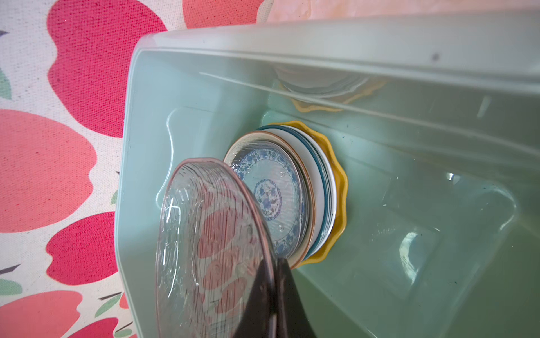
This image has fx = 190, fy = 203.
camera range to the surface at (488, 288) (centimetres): 16.4
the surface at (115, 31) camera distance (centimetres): 24.9
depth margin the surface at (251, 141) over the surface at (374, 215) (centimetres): 4.4
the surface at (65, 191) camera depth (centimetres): 30.6
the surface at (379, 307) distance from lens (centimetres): 21.8
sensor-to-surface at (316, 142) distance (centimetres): 24.2
